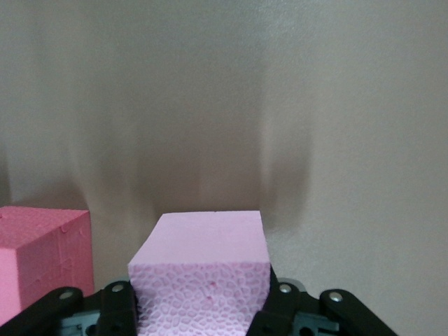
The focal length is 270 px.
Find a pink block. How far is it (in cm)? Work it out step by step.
Position in the image: (199, 271)
Endpoints: (129, 273), (269, 273)
Size in pixels = 269 − 129 = 140 px
Real size ≈ 5.9 cm
Depth = focal length × real size / size in pixels = 270 × 5.9 / 140 = 11.4 cm
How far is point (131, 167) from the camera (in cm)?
17.1
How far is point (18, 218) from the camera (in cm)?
16.1
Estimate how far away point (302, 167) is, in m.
0.164
